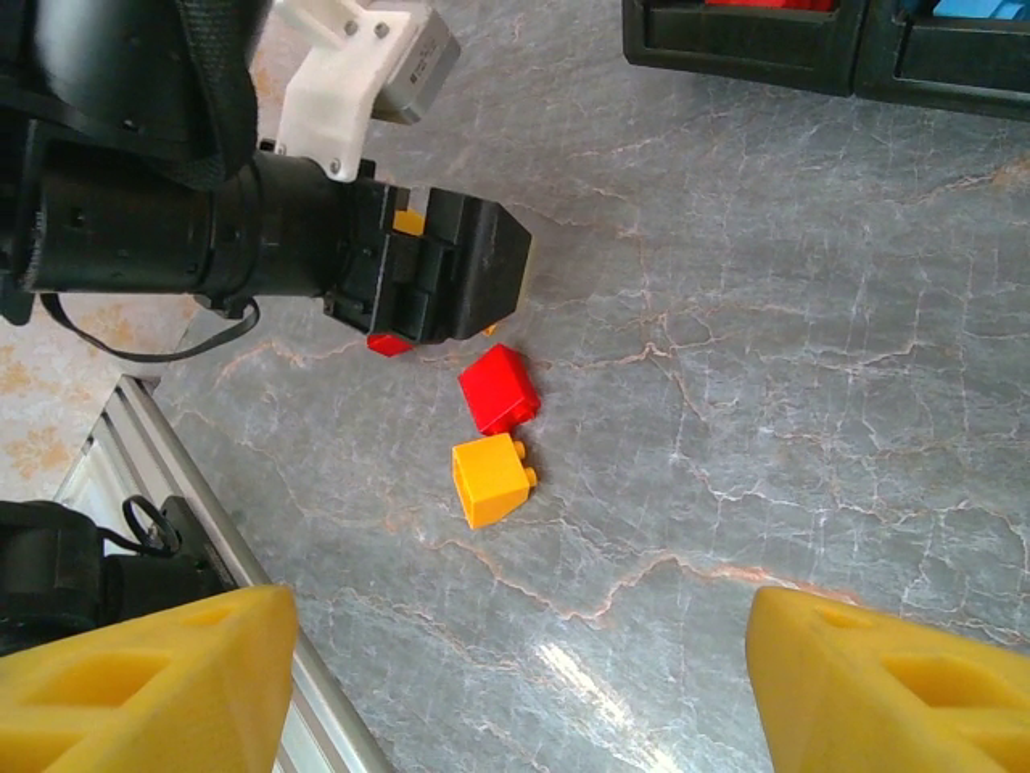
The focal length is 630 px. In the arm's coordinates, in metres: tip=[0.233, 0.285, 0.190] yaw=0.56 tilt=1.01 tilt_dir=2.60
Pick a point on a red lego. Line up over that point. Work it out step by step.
Red lego: at (502, 398)
Spot straight below the gripper: (808, 634)
Gap right in the picture ≈ -0.122 m
Gap up in the picture ≈ 0.112 m
Picture right, in the arm's axes = (cos(yaw), sin(yaw)) = (cos(0.56), sin(0.56)) = (0.847, 0.531)
Picture up, in the arm's axes = (-sin(yaw), cos(yaw)) = (-0.531, 0.847)
Move = gap right * picture right + gap up * picture up = -0.122 * (0.847, 0.531) + 0.112 * (-0.531, 0.847) = (-0.163, 0.030) m
Goal = tip + move = (0.233, 0.285) + (-0.163, 0.030) = (0.070, 0.315) m
Length of the move = sqrt((-0.163)^2 + 0.030^2) = 0.166 m
Lined up already (within 0.02 m)? 0.166 >= 0.02, so no
